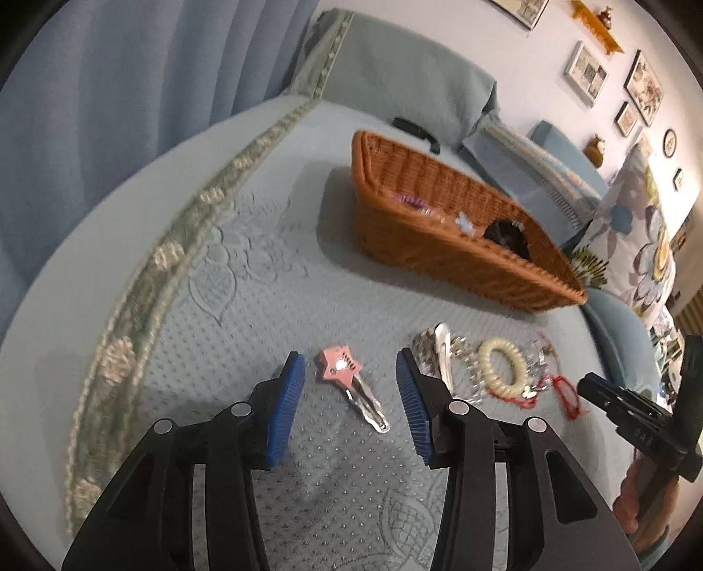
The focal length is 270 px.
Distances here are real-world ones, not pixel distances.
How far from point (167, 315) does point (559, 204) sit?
770 mm

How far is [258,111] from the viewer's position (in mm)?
493

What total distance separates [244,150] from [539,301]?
392mm

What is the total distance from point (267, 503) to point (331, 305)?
12.5cm

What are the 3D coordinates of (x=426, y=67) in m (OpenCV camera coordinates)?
(0.306, -0.901, 0.781)

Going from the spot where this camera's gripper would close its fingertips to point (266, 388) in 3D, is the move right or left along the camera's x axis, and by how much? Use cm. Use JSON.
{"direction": "left", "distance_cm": 3.0}

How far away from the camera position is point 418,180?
1.011 ft

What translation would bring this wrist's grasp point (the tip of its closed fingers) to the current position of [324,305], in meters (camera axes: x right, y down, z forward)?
(-0.017, -0.026, 0.045)

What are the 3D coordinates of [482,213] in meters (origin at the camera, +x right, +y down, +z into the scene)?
(0.183, -0.108, 0.335)

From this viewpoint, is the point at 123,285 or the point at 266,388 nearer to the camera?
the point at 266,388

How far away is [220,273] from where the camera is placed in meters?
0.165

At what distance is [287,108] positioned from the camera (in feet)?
1.854

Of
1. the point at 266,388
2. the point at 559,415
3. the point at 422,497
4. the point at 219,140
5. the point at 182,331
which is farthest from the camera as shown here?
the point at 219,140

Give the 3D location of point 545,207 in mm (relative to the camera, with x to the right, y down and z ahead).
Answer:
(500, -213, 540)

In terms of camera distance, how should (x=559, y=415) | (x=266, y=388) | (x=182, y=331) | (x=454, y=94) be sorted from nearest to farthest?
1. (x=266, y=388)
2. (x=182, y=331)
3. (x=559, y=415)
4. (x=454, y=94)

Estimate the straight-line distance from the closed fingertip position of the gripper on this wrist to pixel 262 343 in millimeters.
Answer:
50

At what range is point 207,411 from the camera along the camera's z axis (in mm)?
108

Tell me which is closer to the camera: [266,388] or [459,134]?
[266,388]

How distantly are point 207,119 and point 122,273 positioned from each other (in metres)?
0.471

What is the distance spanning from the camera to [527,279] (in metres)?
0.187

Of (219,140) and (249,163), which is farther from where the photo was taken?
(219,140)

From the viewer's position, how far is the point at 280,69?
713 millimetres

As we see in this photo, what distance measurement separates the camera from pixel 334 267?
202 mm

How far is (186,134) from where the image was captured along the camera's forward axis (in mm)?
404

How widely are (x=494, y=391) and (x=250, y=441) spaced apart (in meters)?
0.173

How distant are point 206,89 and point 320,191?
0.397 metres

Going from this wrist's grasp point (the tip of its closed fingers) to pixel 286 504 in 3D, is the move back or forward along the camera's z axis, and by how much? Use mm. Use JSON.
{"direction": "back", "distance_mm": 39}
